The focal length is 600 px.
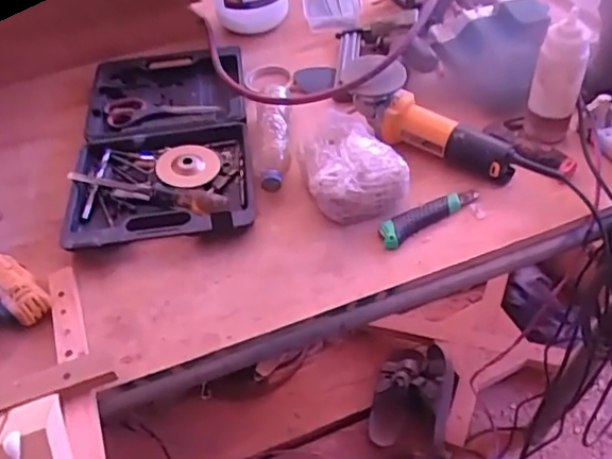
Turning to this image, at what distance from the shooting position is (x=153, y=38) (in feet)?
4.590

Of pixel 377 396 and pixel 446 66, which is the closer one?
pixel 446 66

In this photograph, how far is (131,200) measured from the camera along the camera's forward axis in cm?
87.8

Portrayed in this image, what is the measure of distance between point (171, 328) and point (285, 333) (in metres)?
0.143

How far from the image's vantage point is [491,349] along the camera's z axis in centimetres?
145.1

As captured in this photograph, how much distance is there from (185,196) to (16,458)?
0.604 meters

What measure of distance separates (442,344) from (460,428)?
0.653ft

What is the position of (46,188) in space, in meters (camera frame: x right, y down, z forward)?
(-0.390, -0.061, 0.903)

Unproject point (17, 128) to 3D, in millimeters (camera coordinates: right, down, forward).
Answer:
(-493, -173, 1027)

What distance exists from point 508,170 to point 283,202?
1.105 feet

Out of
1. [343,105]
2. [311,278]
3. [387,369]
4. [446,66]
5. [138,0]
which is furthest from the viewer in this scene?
[387,369]

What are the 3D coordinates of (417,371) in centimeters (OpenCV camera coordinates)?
(26.5, 33.9, 143.7)

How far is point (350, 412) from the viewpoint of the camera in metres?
1.454

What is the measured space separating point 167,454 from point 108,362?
2.318 ft

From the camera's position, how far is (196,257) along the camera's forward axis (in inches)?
31.85

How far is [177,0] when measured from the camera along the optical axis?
1.213 m

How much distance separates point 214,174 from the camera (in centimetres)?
89.4

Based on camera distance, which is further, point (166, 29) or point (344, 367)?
point (344, 367)

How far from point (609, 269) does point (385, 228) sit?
363 mm

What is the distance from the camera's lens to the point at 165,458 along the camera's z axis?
4.354ft

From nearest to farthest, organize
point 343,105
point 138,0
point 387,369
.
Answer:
point 343,105 → point 138,0 → point 387,369

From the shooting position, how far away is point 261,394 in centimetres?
145.9

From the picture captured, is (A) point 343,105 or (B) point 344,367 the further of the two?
(B) point 344,367
